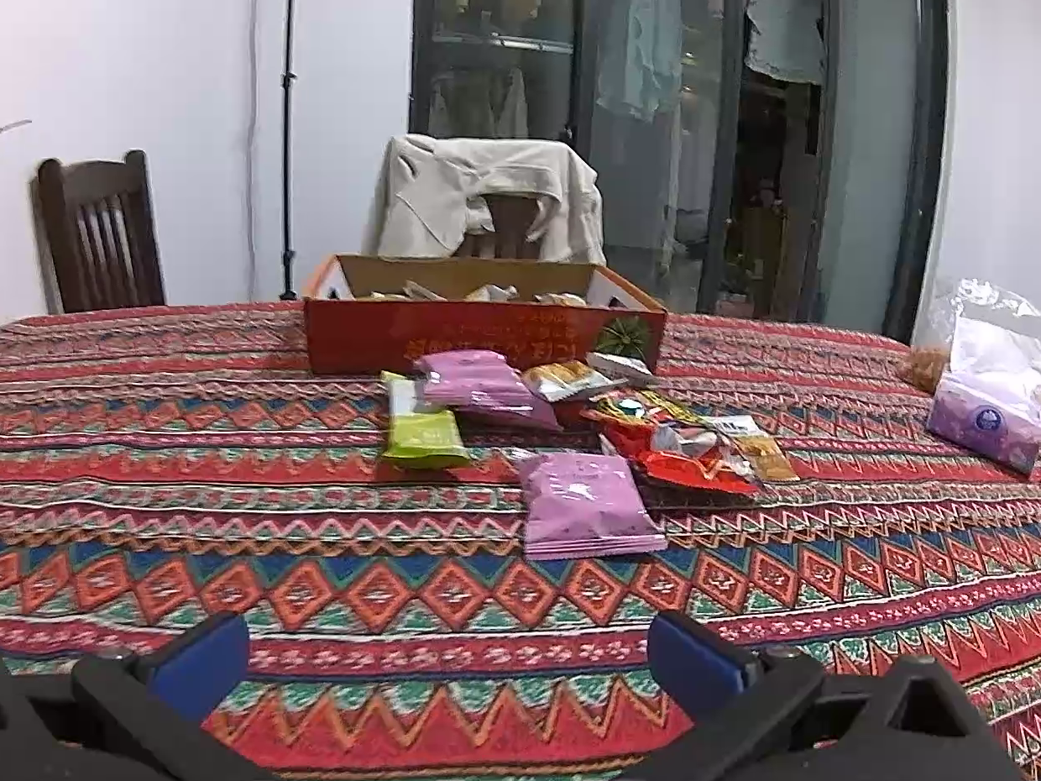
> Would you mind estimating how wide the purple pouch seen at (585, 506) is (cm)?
Somewhere near 6.6 centimetres.
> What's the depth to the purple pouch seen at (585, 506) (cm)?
The purple pouch seen at (585, 506) sits about 33.5 centimetres away.
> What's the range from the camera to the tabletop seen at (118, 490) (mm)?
The tabletop seen at (118, 490) sits about 362 millimetres away.
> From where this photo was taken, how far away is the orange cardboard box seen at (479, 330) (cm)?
53.6 centimetres, roughly.
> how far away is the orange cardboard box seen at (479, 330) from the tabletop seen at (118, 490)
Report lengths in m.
Just about 0.323 metres.
